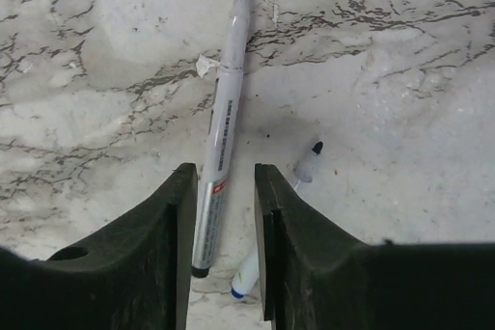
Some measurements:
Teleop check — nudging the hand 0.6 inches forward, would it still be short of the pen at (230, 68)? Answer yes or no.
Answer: yes
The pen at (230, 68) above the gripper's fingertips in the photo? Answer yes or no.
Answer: yes
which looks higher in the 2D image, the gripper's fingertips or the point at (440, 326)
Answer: the gripper's fingertips
